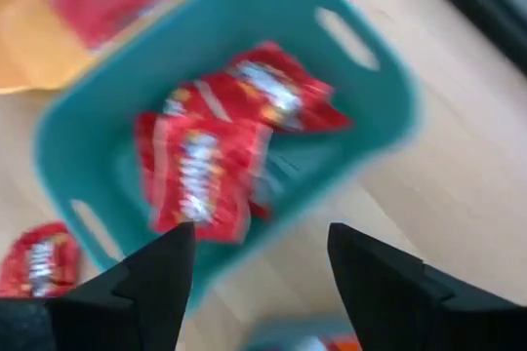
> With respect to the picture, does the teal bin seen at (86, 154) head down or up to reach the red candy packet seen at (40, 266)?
Down.
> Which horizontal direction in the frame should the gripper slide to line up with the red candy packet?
Left.
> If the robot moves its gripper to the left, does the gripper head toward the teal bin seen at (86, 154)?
Yes.
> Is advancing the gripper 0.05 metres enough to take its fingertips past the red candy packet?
No.
